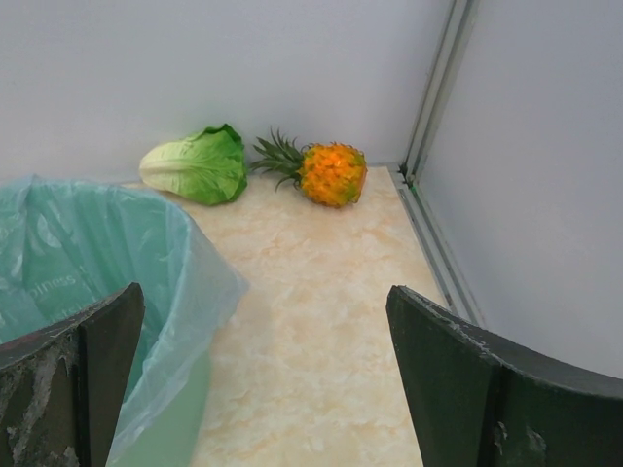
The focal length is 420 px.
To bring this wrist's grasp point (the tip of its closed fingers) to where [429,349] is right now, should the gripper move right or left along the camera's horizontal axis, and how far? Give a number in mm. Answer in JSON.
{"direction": "right", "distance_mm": 48}

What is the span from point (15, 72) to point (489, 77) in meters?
0.67

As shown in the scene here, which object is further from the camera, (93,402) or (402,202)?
(402,202)

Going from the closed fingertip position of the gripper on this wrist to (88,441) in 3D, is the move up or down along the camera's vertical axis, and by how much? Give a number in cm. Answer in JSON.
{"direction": "down", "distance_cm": 3.0}

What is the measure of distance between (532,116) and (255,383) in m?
0.47

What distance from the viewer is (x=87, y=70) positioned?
58.9cm

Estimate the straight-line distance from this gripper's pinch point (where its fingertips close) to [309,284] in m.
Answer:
0.47

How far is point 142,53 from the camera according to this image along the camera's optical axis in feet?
1.93

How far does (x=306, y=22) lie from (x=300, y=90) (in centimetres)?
10.5

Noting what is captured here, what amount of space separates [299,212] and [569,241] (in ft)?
1.24

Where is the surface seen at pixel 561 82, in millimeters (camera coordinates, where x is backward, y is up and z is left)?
(-483, 166, -272)

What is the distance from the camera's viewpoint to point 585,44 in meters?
0.45

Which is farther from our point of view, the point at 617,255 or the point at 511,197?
the point at 511,197

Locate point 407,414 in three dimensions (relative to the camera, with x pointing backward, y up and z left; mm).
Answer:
(-503, -214, -112)

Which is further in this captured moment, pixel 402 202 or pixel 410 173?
pixel 410 173

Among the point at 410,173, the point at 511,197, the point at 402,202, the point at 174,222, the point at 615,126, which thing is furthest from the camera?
the point at 410,173

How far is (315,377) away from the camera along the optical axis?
52.3cm

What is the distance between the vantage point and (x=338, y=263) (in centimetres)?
64.4

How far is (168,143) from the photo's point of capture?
26.71 inches

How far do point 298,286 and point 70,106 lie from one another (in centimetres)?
44.8

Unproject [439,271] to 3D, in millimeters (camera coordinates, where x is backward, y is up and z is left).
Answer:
(-671, -60, -197)

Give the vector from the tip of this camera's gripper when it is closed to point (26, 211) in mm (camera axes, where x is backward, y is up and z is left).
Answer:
(-198, 41, 232)

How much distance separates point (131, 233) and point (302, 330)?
282 mm

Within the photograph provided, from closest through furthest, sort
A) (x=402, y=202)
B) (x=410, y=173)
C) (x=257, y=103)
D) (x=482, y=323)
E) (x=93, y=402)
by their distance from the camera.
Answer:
1. (x=93, y=402)
2. (x=482, y=323)
3. (x=257, y=103)
4. (x=402, y=202)
5. (x=410, y=173)

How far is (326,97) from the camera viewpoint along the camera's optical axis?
701 millimetres

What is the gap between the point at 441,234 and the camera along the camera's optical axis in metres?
0.74

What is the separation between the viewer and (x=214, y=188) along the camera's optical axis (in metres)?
0.67
